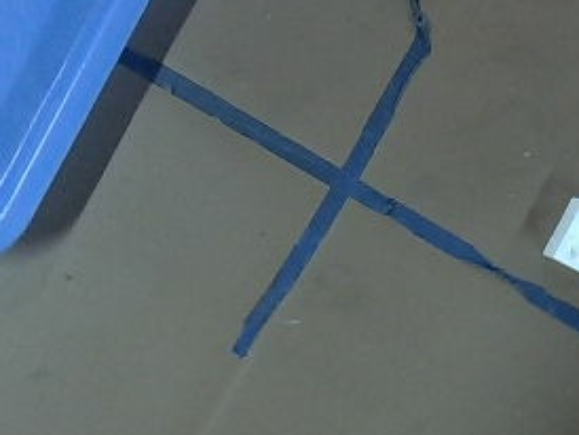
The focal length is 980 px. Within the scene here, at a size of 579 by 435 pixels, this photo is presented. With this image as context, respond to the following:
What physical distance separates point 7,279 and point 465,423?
0.799 feet

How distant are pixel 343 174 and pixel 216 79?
7.7 centimetres

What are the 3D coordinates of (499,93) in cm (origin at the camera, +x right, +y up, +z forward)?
(10.3, 6.1, 48.2)

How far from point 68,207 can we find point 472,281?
0.20 metres

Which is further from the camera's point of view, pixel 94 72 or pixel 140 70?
pixel 140 70

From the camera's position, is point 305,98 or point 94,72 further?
point 305,98

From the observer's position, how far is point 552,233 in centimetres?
48.8

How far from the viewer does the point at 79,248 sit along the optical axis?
0.49 meters

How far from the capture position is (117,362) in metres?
0.49

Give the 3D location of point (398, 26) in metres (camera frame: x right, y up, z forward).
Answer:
(0.053, 0.092, 0.478)

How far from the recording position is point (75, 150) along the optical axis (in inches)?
19.01

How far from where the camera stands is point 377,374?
1.625 ft

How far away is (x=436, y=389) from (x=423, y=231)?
0.08 meters

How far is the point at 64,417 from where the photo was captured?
1.627 ft

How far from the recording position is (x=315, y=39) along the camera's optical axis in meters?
0.48

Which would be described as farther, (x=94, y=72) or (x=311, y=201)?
(x=311, y=201)

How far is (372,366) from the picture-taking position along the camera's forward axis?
0.49m

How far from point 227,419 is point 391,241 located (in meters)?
0.12

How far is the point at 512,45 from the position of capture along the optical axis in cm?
48.0

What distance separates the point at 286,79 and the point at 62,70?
10.8 centimetres

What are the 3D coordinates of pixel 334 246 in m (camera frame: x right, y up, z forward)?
(0.023, -0.014, 0.489)
